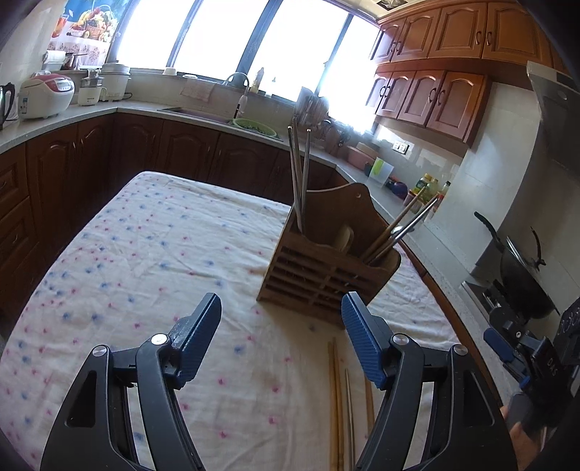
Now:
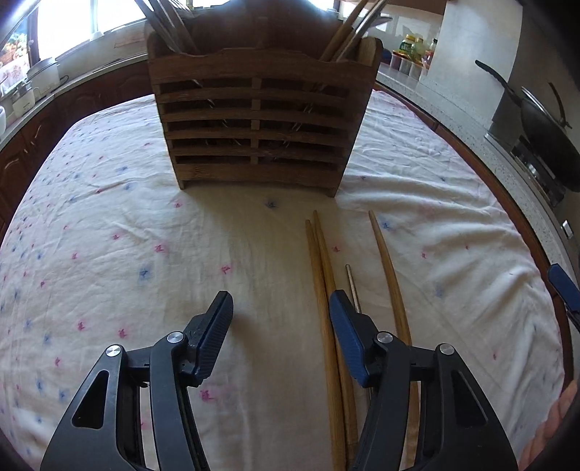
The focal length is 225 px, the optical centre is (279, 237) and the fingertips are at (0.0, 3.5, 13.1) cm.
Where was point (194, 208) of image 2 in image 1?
[268, 318]
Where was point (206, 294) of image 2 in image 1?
[276, 370]
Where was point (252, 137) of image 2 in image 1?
[316, 291]
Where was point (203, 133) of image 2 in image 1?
[290, 279]
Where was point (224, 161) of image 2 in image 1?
[292, 296]
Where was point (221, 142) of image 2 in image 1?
[297, 288]
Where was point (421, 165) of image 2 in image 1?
[401, 311]
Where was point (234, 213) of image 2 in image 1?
[291, 328]
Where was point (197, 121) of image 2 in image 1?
[291, 272]
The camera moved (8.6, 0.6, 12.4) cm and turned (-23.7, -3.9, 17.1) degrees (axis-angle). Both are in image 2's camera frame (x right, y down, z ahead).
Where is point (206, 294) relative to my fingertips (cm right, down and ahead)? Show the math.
Same point in image 1: (276, 370)
Lens distortion: too large to triangulate
Estimated depth ≈ 12.8 cm
Right of the camera ≈ -4.4 cm
Down from the camera ≈ 3.4 cm
Offset = (right, down, depth) − fingertips = (-4.4, 3.4, 12.8) − (0.0, 3.5, 13.1) = (-4.4, -0.1, -0.3) cm
Is that point where the fingertips would close? maybe
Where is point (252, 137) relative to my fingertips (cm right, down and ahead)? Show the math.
Same point in image 1: (316, 291)
Lens distortion: too large to triangulate
Estimated depth ≈ 14.5 cm
Right of the camera ≈ -1.9 cm
Down from the camera ≈ -7.0 cm
Offset = (right, down, depth) − fingertips = (-1.9, -7.0, 14.5) − (0.0, 3.5, 13.1) = (-1.9, -10.5, 1.4) cm
Is that point where the fingertips would close? no
